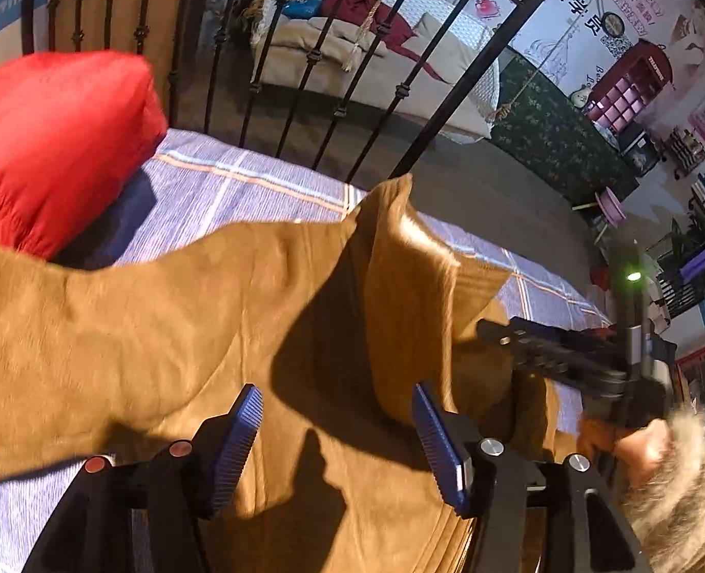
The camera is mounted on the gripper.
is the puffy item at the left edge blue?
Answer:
No, it's red.
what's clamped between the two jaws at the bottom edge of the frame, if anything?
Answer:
Nothing is clamped between those two jaws.
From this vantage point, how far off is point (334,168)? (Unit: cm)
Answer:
121.9 centimeters
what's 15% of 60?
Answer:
9
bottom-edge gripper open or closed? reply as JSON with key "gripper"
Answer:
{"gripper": "open"}
